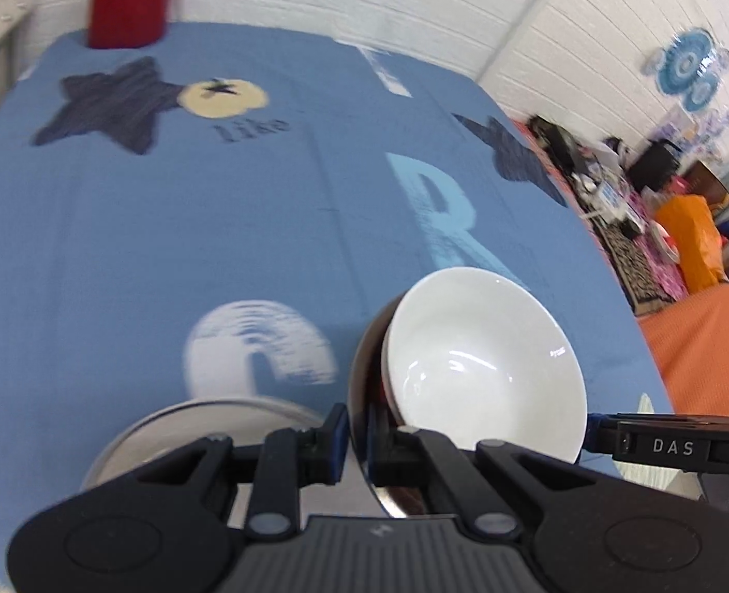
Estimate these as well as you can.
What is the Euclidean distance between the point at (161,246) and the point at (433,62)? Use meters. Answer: 0.731
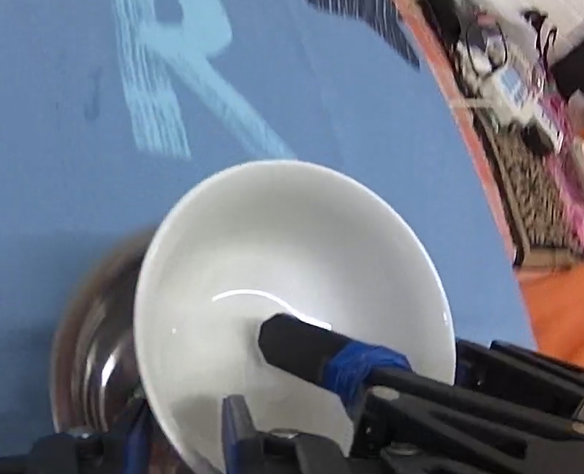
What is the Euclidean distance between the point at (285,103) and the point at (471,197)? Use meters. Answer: 0.215
